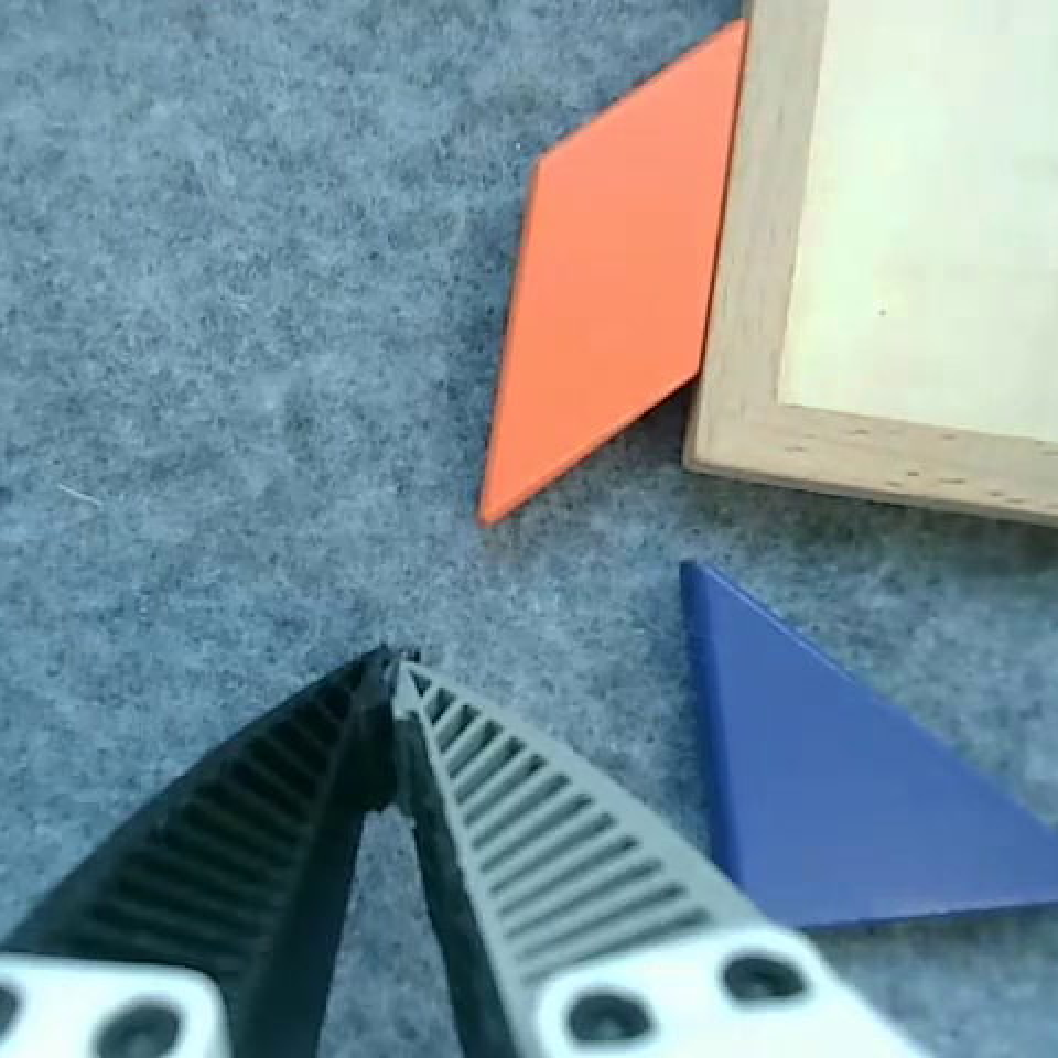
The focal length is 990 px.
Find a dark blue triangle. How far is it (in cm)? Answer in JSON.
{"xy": [849, 816], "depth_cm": 12.0}
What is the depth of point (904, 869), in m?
0.119
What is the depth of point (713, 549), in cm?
13.2
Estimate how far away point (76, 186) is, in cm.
13.7
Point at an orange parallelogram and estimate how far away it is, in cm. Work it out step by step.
Location: (613, 281)
Edges: (521, 256), (710, 286)
Span in pixels = √((710 - 521)² + (286 - 256)²) = 191 px
Physical span ≈ 2.4 cm
Distance = focal length · physical span / span in pixels = 990 · 2.4 / 191 = 12.4 cm
